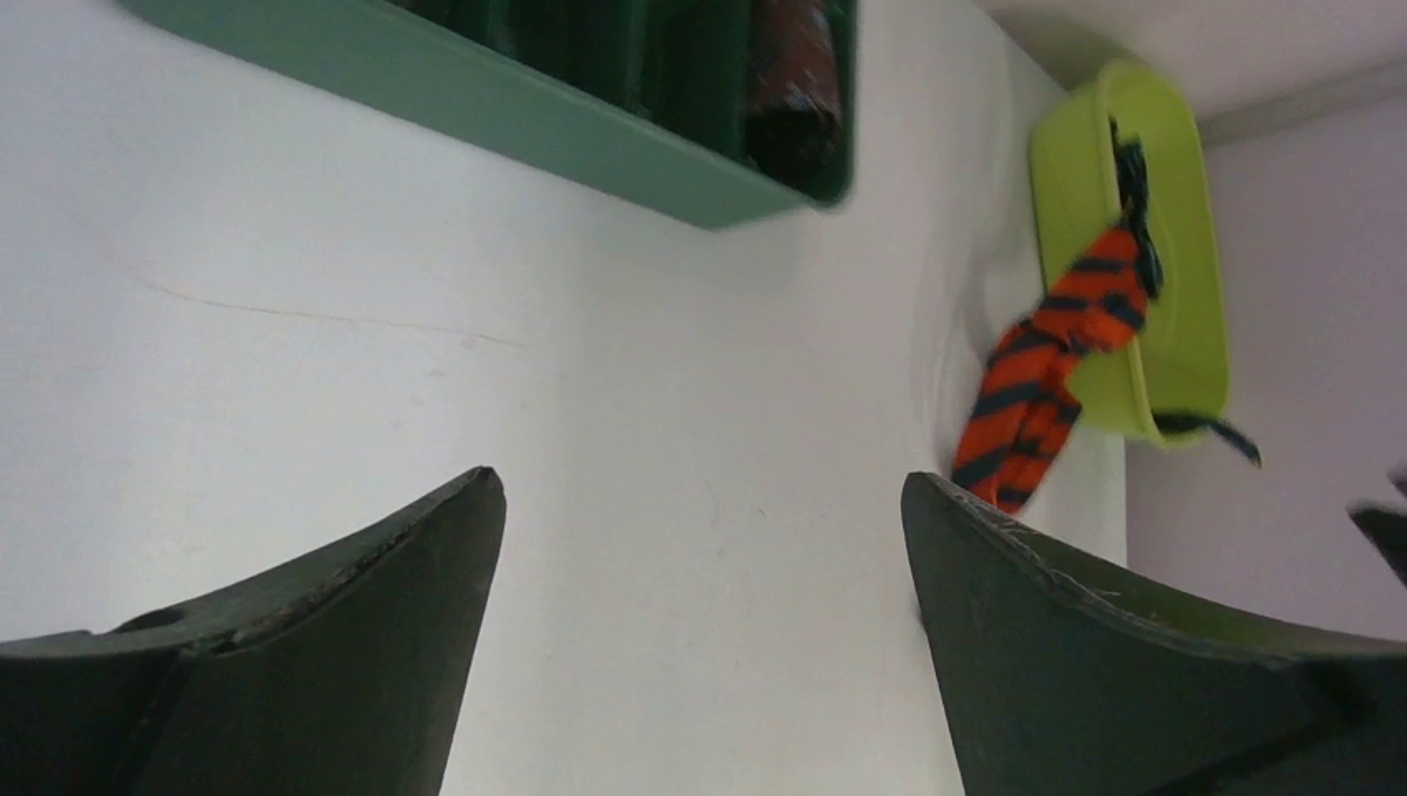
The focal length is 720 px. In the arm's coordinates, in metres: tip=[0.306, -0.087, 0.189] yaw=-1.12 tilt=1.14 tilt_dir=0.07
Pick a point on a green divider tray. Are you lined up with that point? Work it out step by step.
Green divider tray: pixel (618, 125)
Where the gripper would land if lowered vertically: (412, 485)
Gap right in the picture: about 0.046 m
Gap up in the picture: about 0.139 m
Picture right, in the arm's axes = (cos(yaw), sin(yaw)) = (cos(-1.12), sin(-1.12)) = (0.436, -0.900)
Picture up, in the arm's axes = (-sin(yaw), cos(yaw)) = (0.900, 0.436)
Move = gap right * picture right + gap up * picture up = 0.046 * (0.436, -0.900) + 0.139 * (0.900, 0.436) = (0.145, 0.019) m
Goal = tip + move = (0.306, -0.087) + (0.145, 0.019) = (0.451, -0.068) m
Length of the move = sqrt(0.145^2 + 0.019^2) = 0.146 m
Lined up (within 0.02 m)? 0.146 >= 0.02, so no
